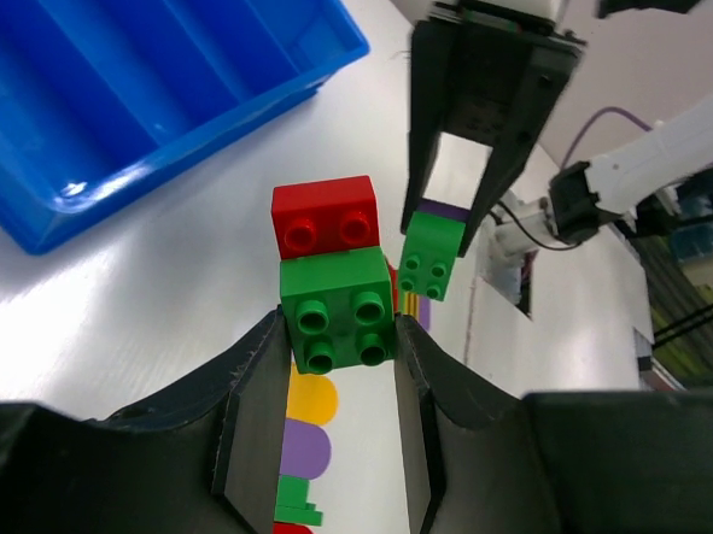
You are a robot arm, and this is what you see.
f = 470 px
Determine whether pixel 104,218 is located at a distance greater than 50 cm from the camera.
no
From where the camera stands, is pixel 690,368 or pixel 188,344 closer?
Of pixel 690,368 and pixel 188,344, nearest the camera position is pixel 188,344.
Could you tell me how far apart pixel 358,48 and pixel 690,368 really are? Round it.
A straight line from pixel 358,48 to pixel 690,368 would be 394 cm long.
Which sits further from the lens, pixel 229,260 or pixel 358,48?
Between pixel 358,48 and pixel 229,260, the object deeper in the scene is pixel 358,48.
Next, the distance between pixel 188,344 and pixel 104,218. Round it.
A straight line from pixel 188,344 to pixel 104,218 would be 11 cm long.
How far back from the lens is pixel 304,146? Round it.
From where the picture was taken, pixel 304,146 is about 48 cm away.
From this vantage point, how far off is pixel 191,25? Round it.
The range from the camera to pixel 191,25 is 43 cm.
